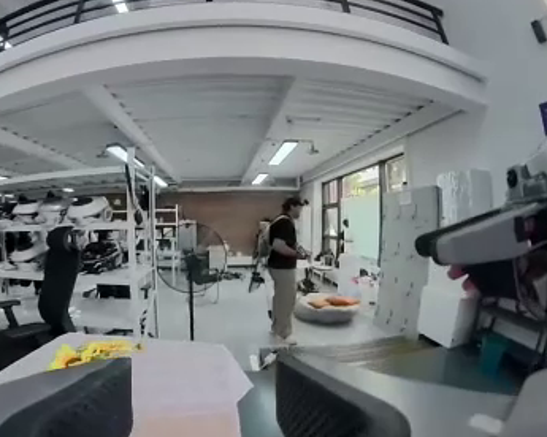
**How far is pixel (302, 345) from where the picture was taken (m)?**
2.608m

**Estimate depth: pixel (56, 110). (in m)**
2.001m

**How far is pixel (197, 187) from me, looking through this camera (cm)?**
521.5cm

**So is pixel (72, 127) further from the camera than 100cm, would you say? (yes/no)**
yes

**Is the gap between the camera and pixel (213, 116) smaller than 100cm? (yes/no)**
no

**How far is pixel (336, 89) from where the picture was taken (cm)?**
257.9cm

